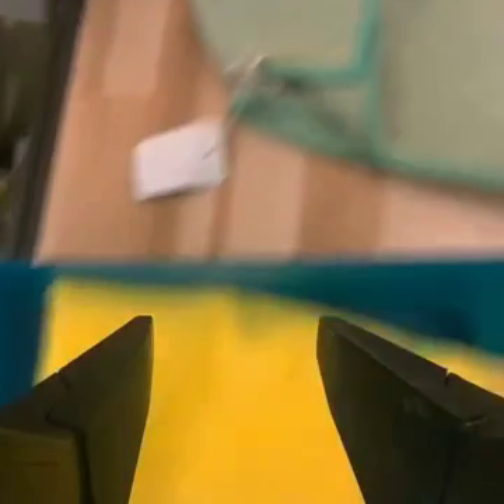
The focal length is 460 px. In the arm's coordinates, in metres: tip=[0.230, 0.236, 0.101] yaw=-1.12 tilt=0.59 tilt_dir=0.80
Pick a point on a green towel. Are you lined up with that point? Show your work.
Green towel: pixel (468, 93)
Where the gripper would land: (263, 336)
Error right in the picture ≈ 0.101 m
Error up in the picture ≈ 0.118 m
Picture right, in the arm's axes = (cos(yaw), sin(yaw)) = (cos(-1.12), sin(-1.12)) = (0.436, -0.900)
Picture up, in the arm's axes = (-sin(yaw), cos(yaw)) = (0.900, 0.436)
Move = error right × picture right + error up × picture up = 0.101 × (0.436, -0.900) + 0.118 × (0.900, 0.436) = (0.150, -0.039) m
Goal = tip + move = (0.230, 0.236) + (0.150, -0.039) = (0.380, 0.197) m
Length of the move = √(0.150² + (-0.039)²) = 0.155 m
Lined up (within 0.02 m)? 0.155 ≥ 0.02, so no
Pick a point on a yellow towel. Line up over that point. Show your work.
Yellow towel: pixel (241, 438)
Where the gripper would land: (263, 336)
Error right in the picture ≈ -0.011 m
Error up in the picture ≈ -0.044 m
Picture right, in the arm's axes = (cos(yaw), sin(yaw)) = (cos(-1.12), sin(-1.12)) = (0.436, -0.900)
Picture up, in the arm's axes = (-sin(yaw), cos(yaw)) = (0.900, 0.436)
Move = error right × picture right + error up × picture up = -0.011 × (0.436, -0.900) + (-0.044) × (0.900, 0.436) = (-0.044, -0.009) m
Goal = tip + move = (0.230, 0.236) + (-0.044, -0.009) = (0.186, 0.227) m
Length of the move = √((-0.044)² + (-0.009)²) = 0.045 m
Lined up before moving (within 0.02 m)? 0.045 ≥ 0.02, so no
